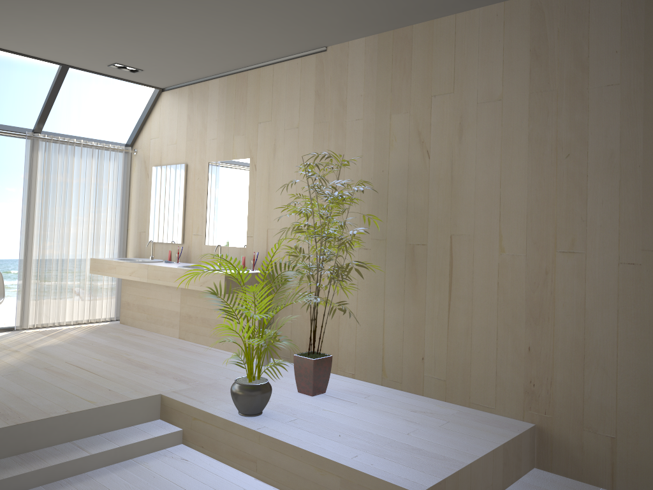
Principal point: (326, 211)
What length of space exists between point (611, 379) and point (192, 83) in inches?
191

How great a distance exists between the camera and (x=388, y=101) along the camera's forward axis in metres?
4.41

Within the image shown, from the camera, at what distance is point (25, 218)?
593 centimetres

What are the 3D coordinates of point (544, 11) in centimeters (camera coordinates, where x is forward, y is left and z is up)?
(364, -140, 129)

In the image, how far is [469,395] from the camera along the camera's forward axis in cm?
383

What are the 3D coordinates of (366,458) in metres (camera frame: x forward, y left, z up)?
(2.89, -0.20, -1.26)

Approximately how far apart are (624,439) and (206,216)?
4169 millimetres

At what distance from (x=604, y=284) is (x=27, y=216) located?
5463mm

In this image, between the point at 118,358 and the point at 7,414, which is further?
the point at 118,358

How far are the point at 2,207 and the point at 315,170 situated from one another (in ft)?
42.6

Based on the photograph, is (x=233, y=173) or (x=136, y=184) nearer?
(x=233, y=173)

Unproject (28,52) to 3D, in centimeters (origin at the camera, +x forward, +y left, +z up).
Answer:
(535, 283, 150)

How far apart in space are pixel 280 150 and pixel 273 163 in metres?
0.14

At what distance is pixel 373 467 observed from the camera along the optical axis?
2.77m

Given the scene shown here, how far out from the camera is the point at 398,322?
424 cm

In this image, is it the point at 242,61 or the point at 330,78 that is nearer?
the point at 330,78

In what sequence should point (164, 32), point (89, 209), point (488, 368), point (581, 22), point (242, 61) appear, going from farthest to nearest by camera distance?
1. point (89, 209)
2. point (242, 61)
3. point (164, 32)
4. point (488, 368)
5. point (581, 22)

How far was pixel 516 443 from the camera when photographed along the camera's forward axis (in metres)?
3.31

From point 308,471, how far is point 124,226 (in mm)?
4629

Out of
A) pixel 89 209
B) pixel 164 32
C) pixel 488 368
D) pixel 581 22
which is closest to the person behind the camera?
pixel 581 22

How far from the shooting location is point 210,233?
5820 millimetres

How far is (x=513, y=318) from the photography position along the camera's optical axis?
366 cm

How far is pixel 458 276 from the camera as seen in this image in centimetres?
393
